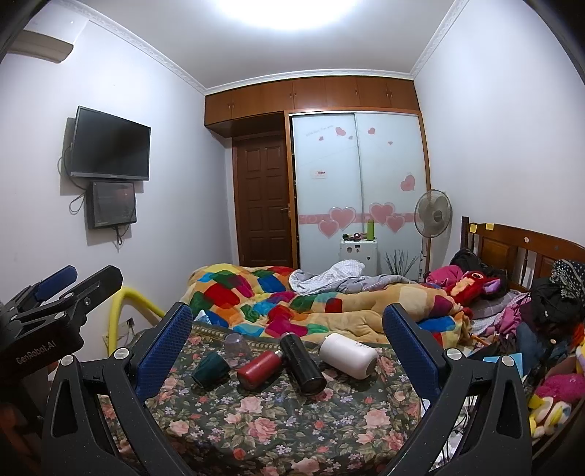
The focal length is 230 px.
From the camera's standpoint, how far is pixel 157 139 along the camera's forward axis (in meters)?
1.605

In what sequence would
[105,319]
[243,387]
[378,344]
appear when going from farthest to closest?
[105,319]
[378,344]
[243,387]

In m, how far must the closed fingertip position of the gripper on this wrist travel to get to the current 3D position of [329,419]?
0.404

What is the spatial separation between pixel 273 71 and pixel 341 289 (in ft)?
7.914

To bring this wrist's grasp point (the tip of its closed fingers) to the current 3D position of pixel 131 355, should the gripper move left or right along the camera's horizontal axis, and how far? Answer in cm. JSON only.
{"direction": "left", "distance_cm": 6.3}

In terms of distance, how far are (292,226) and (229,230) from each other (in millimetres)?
1178

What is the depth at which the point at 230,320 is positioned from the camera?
2.971 ft

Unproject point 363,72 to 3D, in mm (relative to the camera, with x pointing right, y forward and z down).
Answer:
(900, 1936, -1942)

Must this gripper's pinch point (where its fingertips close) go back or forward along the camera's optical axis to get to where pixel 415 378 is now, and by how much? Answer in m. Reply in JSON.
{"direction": "back", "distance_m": 0.056}

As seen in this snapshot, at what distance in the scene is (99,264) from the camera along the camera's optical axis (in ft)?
3.530

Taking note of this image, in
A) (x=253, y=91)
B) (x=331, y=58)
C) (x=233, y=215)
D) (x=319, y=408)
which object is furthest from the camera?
(x=233, y=215)

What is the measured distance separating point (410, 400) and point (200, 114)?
299.1 cm

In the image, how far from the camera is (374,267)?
6.637 ft

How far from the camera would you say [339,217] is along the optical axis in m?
2.349

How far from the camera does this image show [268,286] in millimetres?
1278

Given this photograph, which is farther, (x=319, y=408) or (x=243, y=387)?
(x=243, y=387)

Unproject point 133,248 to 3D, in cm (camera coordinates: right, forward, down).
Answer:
(-112.5, 140.4, 4.3)

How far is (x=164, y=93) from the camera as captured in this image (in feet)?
5.106

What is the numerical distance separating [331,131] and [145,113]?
185.1 centimetres

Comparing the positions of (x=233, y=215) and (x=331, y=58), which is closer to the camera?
(x=331, y=58)

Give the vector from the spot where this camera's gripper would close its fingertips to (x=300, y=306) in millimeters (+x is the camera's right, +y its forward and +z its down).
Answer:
(70, 916, 269)

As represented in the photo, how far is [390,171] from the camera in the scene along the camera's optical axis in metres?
2.145

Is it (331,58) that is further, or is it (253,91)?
(253,91)

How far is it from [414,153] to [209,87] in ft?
8.368

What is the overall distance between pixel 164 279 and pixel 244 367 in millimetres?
1614

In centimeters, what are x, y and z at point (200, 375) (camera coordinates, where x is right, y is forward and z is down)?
(-20.3, 44.6, 31.8)

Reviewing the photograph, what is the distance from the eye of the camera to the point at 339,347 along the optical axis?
1.609 ft
